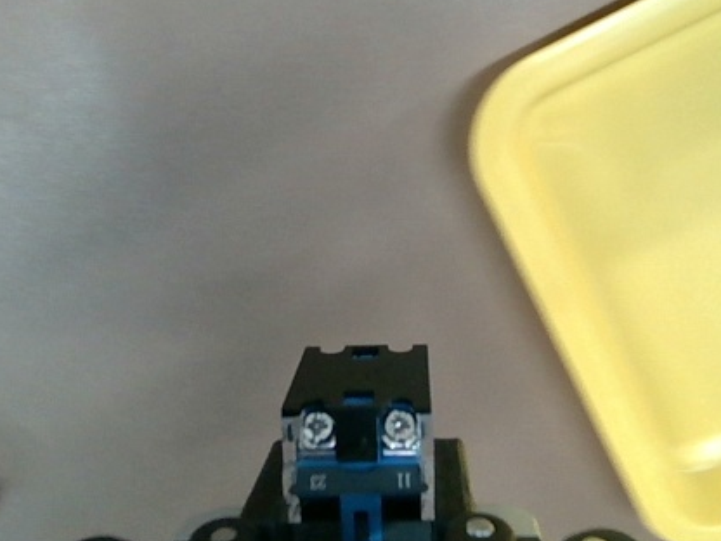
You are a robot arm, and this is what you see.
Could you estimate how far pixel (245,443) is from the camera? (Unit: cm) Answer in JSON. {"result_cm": 34.5}
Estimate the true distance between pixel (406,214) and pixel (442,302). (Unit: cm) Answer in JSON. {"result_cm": 4.6}
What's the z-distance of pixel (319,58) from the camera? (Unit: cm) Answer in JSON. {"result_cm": 26.1}
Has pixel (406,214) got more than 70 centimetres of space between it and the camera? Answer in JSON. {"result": false}
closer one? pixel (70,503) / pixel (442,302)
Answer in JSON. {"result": "pixel (442,302)"}
